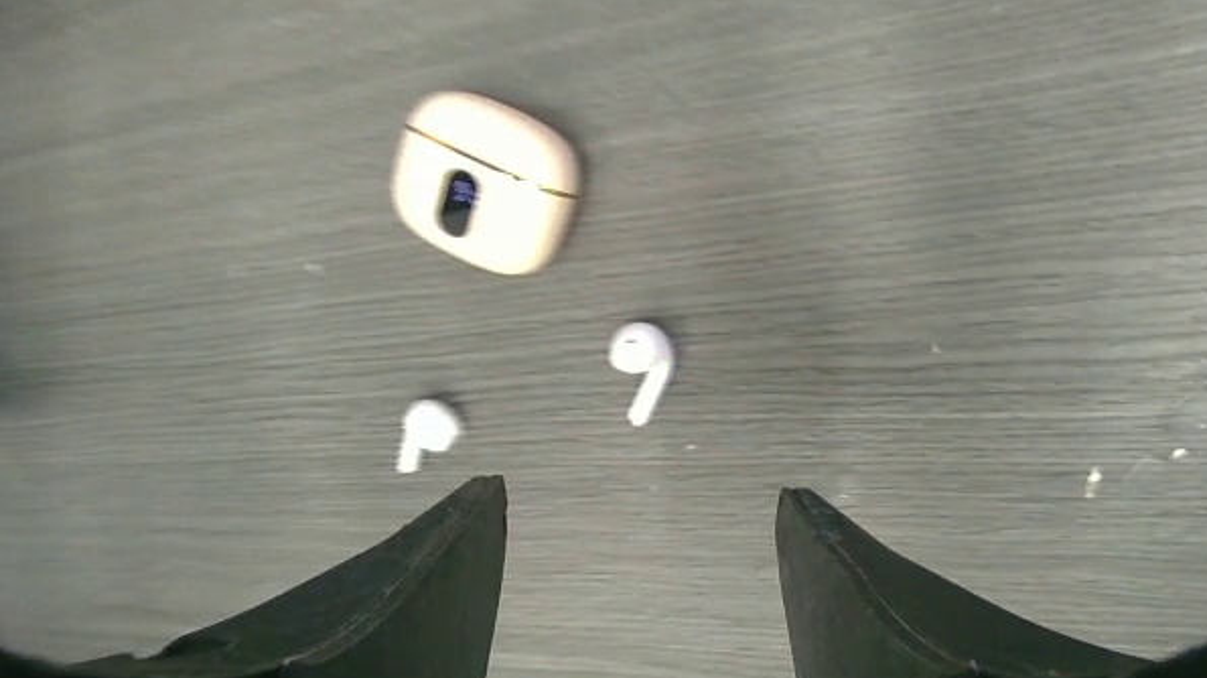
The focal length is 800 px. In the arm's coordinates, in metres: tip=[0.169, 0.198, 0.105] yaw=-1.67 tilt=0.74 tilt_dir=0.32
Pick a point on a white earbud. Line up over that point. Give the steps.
White earbud: at (642, 350)
Spot straight below the gripper: (753, 415)
Gap right in the image ≈ -0.030 m
Gap up in the image ≈ 0.019 m
Image right, in the arm's axes = (cos(yaw), sin(yaw)) = (cos(-1.67), sin(-1.67)) = (-0.099, -0.995)
Image up, in the arm's axes = (-sin(yaw), cos(yaw)) = (0.995, -0.099)
Move = gap right × image right + gap up × image up = -0.030 × (-0.099, -0.995) + 0.019 × (0.995, -0.099) = (0.022, 0.028) m
Goal = tip + move = (0.169, 0.198) + (0.022, 0.028) = (0.191, 0.226) m
Distance to move = √(0.022² + 0.028²) = 0.036 m
Lined up to begin with (within 0.02 m)? 0.036 ≥ 0.02, so no
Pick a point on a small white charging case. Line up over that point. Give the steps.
Small white charging case: at (483, 177)
Spot straight below the gripper: (753, 415)
Gap right in the image ≈ -0.070 m
Gap up in the image ≈ 0.066 m
Image right, in the arm's axes = (cos(yaw), sin(yaw)) = (cos(-1.67), sin(-1.67)) = (-0.099, -0.995)
Image up, in the arm's axes = (-sin(yaw), cos(yaw)) = (0.995, -0.099)
Move = gap right × image right + gap up × image up = -0.070 × (-0.099, -0.995) + 0.066 × (0.995, -0.099) = (0.073, 0.063) m
Goal = tip + move = (0.169, 0.198) + (0.073, 0.063) = (0.242, 0.261) m
Distance to move = √(0.073² + 0.063²) = 0.096 m
Lined up to begin with (within 0.02 m)? 0.096 ≥ 0.02, so no
